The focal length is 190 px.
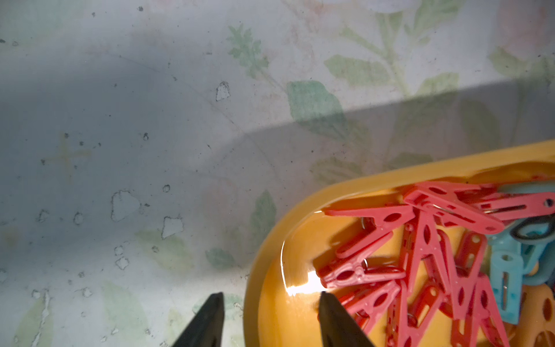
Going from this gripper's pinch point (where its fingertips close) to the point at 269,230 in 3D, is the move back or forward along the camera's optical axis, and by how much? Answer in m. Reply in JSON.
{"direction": "forward", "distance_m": 0.040}

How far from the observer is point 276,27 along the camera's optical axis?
130 millimetres

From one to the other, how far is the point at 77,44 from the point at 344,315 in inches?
8.18

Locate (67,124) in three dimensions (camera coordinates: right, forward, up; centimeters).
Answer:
(-13.4, 12.7, 3.7)

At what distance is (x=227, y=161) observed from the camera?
0.132 m

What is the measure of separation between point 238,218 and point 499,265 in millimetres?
180

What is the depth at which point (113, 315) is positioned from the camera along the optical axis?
133mm

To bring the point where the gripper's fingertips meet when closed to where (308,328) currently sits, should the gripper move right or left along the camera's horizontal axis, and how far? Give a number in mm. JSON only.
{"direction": "right", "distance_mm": 25}

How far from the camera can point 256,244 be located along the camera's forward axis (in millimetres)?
135

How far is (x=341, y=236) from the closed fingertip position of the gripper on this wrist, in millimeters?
60

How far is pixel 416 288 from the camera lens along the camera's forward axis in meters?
0.135

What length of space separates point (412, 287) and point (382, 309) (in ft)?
0.080

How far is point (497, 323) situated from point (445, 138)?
12.3 centimetres

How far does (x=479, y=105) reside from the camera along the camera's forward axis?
13.8cm

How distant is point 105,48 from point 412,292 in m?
0.257

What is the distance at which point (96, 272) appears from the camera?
0.132 m

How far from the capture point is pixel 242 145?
0.132 m

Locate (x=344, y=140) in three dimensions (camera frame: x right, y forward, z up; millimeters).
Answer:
(51, 135, 28)

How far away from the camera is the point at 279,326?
126mm

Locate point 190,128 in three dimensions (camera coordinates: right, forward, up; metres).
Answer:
(-0.055, 0.130, 0.035)

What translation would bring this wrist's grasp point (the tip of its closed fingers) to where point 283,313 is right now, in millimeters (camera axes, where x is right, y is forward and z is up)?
(8, 32, -28)

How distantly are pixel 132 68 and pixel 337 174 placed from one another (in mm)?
151
